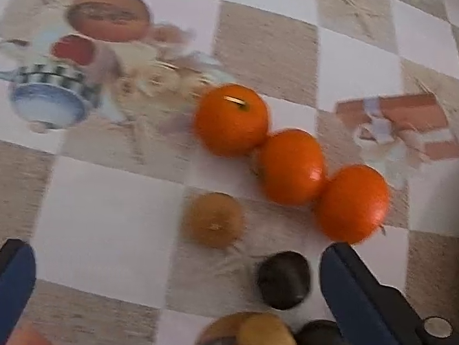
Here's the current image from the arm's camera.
### what's the camera-frame offset from the dark fruit at (x=283, y=277) to the brown fruit at (x=215, y=221) (left/right, up/down, forward/back)? In cm, please.
Left by 3.0 cm, up by 2.5 cm, forward by 0.5 cm

### Can you tell me if the brown fruit at (x=215, y=221) is too wide for a gripper that opens to 1.4 cm? Write 1 for yes and 0 for no.
1

